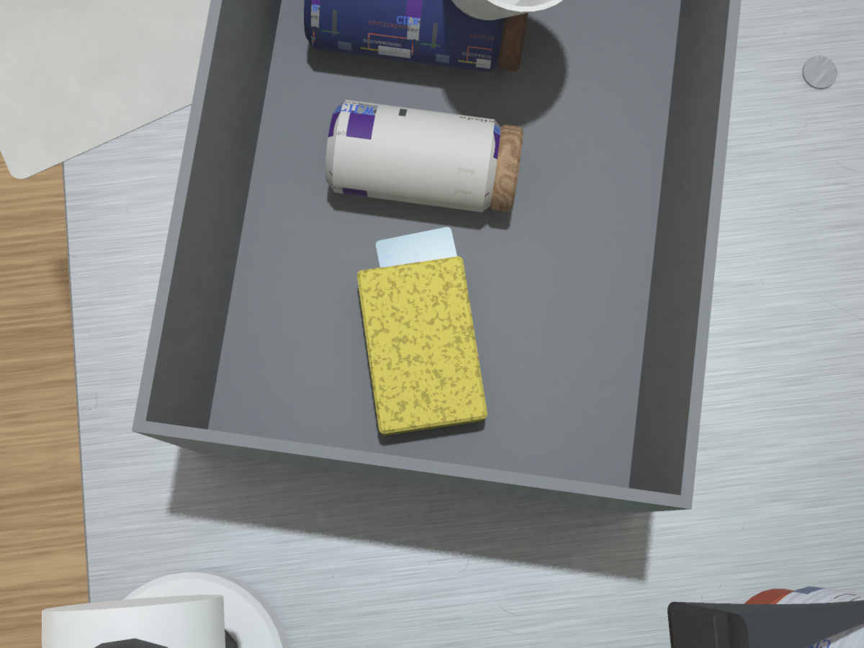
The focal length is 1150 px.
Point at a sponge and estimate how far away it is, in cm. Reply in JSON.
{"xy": [421, 346], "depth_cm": 76.1}
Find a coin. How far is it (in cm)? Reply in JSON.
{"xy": [819, 72], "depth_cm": 82.8}
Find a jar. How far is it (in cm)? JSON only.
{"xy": [423, 157], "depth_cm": 75.0}
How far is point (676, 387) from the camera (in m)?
0.66
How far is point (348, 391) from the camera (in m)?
0.79
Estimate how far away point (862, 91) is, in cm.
82.8
